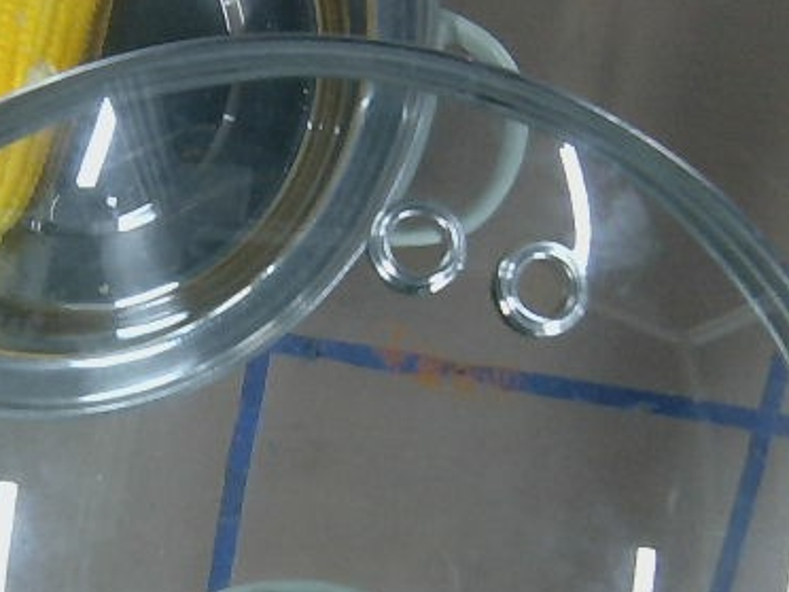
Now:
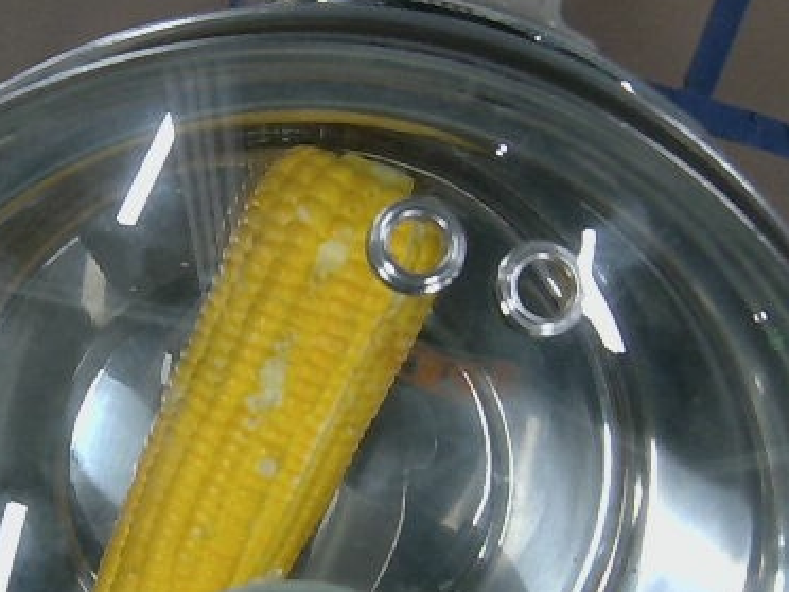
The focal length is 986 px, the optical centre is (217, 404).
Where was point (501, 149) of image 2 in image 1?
out of view
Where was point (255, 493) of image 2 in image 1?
out of view
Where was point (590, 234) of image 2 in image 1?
out of view
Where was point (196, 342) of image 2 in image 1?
out of view
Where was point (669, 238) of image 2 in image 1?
out of view
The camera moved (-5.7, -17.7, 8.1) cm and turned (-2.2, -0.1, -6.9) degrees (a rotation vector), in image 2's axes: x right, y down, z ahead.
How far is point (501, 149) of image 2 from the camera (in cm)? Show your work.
Match in image 1: out of view, so can't triangulate
Estimated depth ≈ 20.7 cm
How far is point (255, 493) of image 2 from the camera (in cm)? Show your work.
Match in image 1: out of view, so can't triangulate
Estimated depth ≈ 23.7 cm
